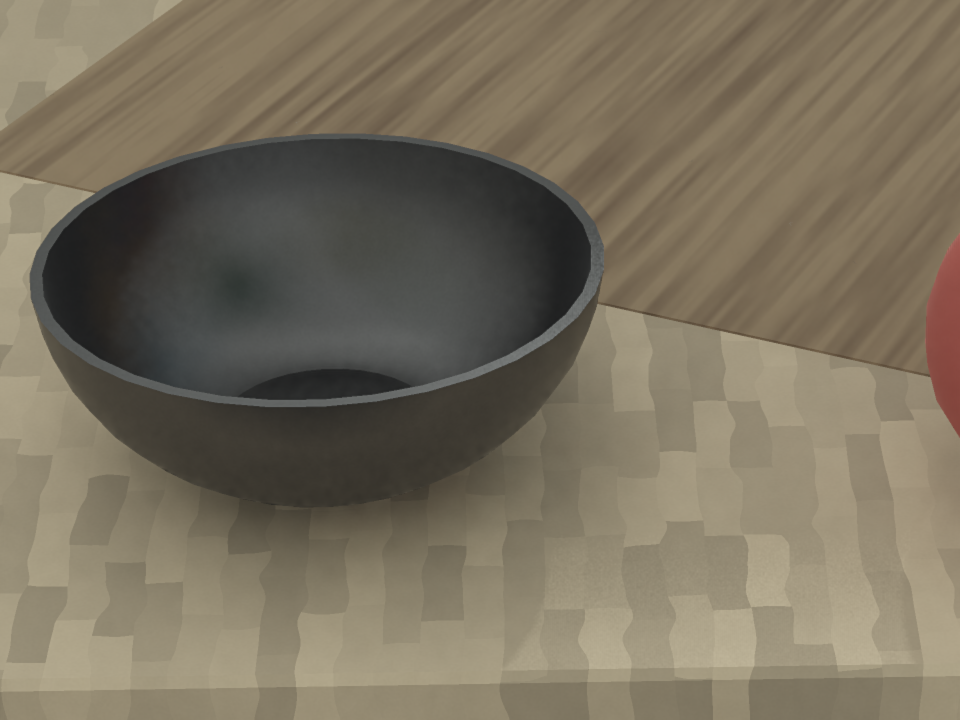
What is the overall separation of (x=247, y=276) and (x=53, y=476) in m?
0.08

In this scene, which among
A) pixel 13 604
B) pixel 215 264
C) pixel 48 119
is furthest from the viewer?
pixel 48 119

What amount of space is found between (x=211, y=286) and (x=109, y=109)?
15.0 cm

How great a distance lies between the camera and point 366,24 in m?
1.02

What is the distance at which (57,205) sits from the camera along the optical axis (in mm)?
922

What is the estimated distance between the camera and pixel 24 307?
0.87 m

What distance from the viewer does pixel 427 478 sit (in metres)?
0.76

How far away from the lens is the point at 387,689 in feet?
2.38

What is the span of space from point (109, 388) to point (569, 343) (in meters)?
0.10

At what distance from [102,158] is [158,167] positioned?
11.7 centimetres

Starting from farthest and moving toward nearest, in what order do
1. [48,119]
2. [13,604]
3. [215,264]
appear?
1. [48,119]
2. [215,264]
3. [13,604]

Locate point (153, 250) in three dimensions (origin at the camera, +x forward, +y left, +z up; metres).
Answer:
(0.832, 0.081, 0.027)

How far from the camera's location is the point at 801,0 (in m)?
1.03

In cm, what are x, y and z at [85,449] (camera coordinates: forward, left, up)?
(81.0, 9.6, -2.2)

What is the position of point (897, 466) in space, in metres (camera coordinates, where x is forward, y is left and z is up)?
(0.794, -0.099, -0.025)

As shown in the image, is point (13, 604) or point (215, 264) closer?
point (13, 604)

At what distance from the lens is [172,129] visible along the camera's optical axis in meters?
0.96

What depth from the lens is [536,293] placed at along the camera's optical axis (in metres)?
0.82

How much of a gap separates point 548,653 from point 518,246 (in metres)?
0.13

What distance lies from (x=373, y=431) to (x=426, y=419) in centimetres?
1.2

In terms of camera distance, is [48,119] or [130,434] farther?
[48,119]

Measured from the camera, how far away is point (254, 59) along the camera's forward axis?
1000 mm

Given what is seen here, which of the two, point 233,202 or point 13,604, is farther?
point 233,202
